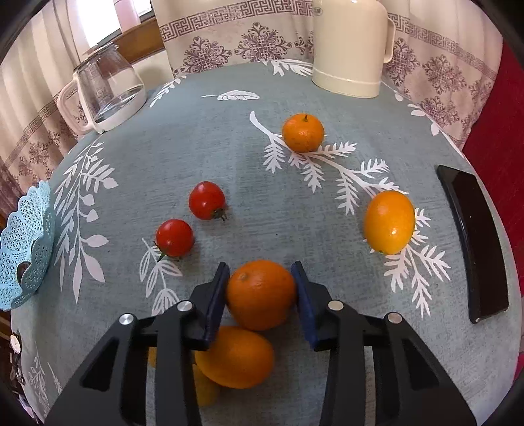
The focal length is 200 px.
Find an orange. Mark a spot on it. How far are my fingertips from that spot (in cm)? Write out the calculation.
Where the fingertips would meet: pixel (262, 271), depth: about 12.9 cm
Orange: pixel (260, 294), depth: about 9.0 cm
Ahead = object depth - fingertip depth = 9.0 - 12.9 = -3.9 cm
Right of the fingertips: about -0.1 cm
Down from the fingertips: about 0.0 cm
Total distance = sqrt(ahead^2 + right^2 + down^2) = sqrt((-3.9)^2 + (-0.1)^2 + 0.0^2) = 3.9 cm
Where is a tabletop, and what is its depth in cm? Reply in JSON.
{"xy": [203, 144], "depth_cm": 21.0}
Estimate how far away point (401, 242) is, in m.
0.10
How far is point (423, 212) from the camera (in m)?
0.13
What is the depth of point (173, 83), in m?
0.38
